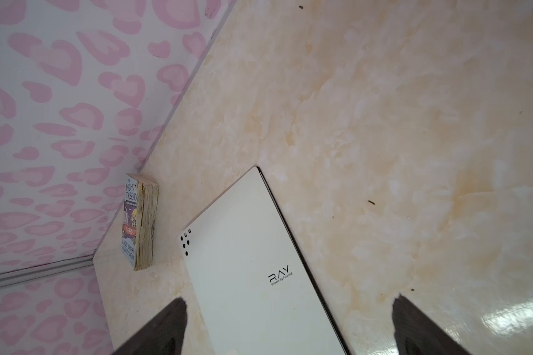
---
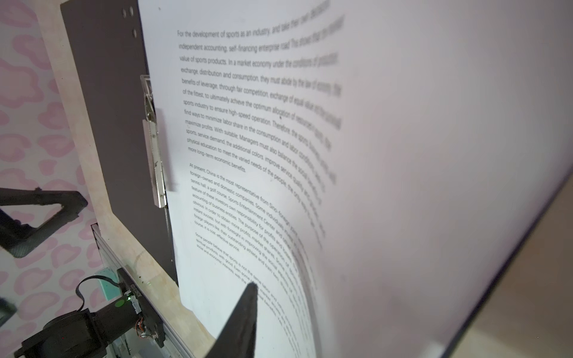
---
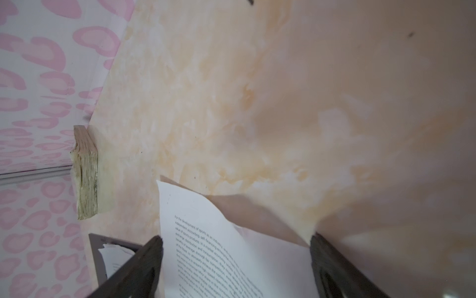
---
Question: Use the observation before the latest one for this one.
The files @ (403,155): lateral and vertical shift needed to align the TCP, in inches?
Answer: 1.7 inches to the right and 2.5 inches up.

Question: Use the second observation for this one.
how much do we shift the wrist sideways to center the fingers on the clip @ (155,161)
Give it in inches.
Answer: 4.6 inches to the left.

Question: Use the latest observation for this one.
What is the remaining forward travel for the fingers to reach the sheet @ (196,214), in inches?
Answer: ~1.9 inches.

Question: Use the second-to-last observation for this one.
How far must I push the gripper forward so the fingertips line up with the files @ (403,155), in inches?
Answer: ~0.2 inches.

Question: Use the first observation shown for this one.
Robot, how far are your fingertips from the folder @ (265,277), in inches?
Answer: ~9.7 inches.

